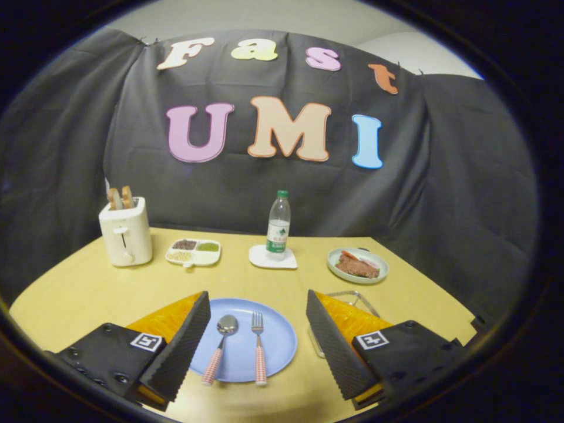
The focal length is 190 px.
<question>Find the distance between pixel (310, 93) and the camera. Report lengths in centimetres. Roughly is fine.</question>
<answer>around 74 cm</answer>
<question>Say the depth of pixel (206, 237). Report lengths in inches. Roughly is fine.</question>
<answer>around 27 in</answer>
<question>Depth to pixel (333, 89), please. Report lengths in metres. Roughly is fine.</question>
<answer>around 0.75 m</answer>
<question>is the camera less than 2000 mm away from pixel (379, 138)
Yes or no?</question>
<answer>yes</answer>
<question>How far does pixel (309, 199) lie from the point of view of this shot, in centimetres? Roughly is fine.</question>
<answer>around 90 cm</answer>
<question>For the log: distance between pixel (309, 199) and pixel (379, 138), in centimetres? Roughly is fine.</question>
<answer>around 54 cm</answer>
